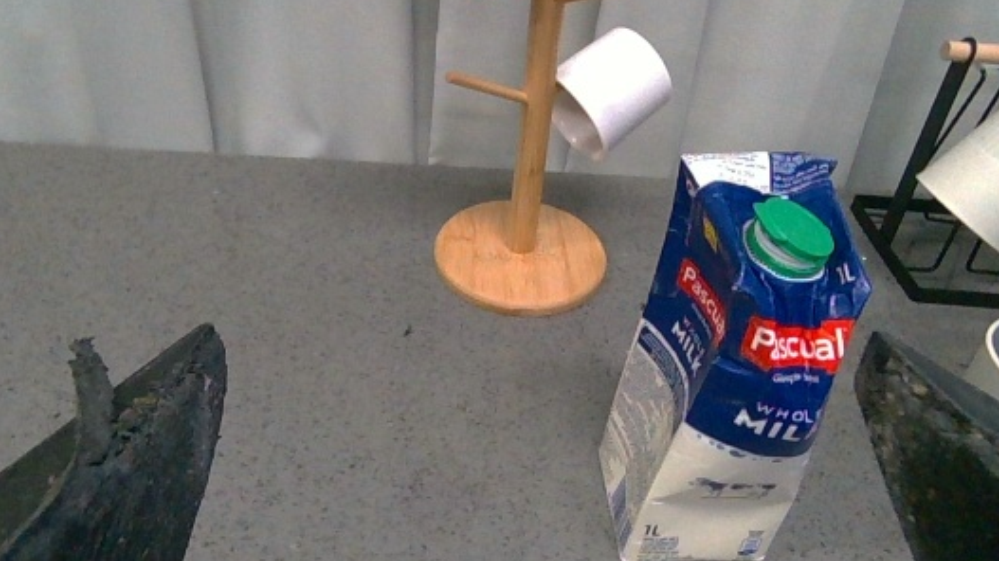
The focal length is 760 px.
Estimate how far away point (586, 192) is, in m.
0.68
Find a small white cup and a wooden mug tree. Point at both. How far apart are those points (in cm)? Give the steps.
Small white cup: pixel (615, 80), depth ≈ 49.9 cm
Wooden mug tree: pixel (514, 254), depth ≈ 57.2 cm
Difference across the image ≈ 13.3 cm
Depth difference = 57.2 − 49.9 = 7.3 cm
Distance = √(difference across the image² + depth difference²) = √(13.3² + 7.3²) = 15.2 cm
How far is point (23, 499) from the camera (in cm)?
6.7
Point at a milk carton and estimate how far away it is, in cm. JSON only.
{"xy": [759, 296], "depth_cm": 27.2}
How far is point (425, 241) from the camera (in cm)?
60.1
